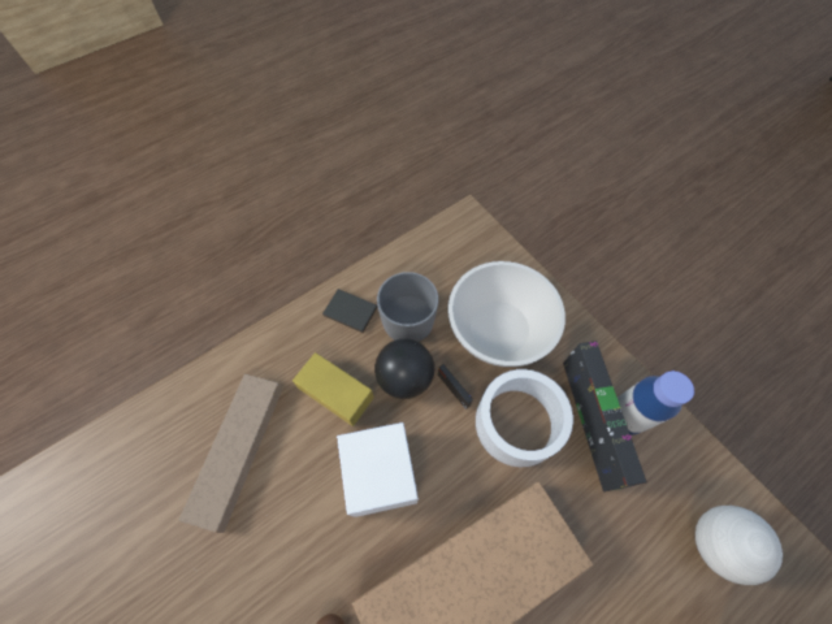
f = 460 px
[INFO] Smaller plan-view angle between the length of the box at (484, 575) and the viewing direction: 60°
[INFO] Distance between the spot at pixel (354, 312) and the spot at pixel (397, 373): 0.124 meters
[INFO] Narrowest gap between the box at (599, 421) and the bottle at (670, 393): 0.013 meters
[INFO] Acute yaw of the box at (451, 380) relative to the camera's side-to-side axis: 53°
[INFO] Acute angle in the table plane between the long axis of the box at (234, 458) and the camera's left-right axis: 75°
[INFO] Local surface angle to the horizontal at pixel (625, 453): 1°
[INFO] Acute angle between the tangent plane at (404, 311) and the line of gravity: 90°
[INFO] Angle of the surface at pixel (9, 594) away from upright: 90°
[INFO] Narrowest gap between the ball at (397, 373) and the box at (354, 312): 0.048 meters
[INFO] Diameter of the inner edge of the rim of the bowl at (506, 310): 0.122 meters
